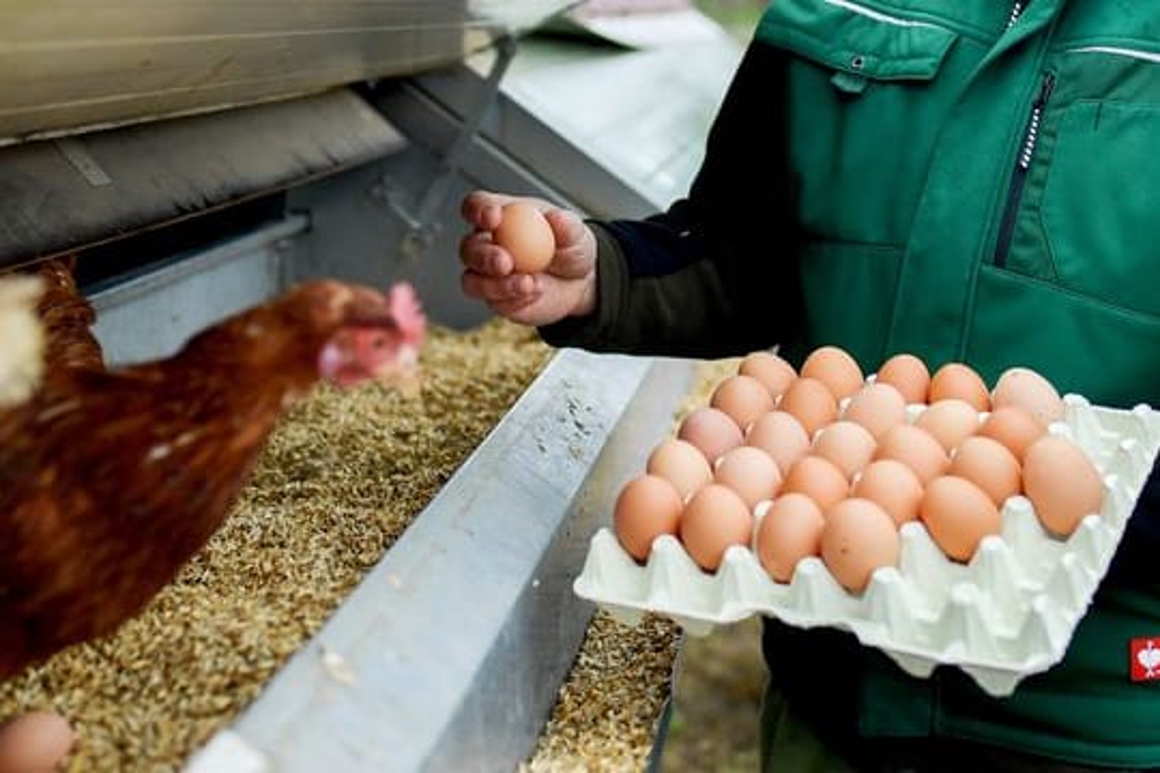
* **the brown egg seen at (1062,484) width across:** 0.05 metres
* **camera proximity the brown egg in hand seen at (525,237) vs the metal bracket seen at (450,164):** the brown egg in hand
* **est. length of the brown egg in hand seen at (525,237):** 0.05 metres
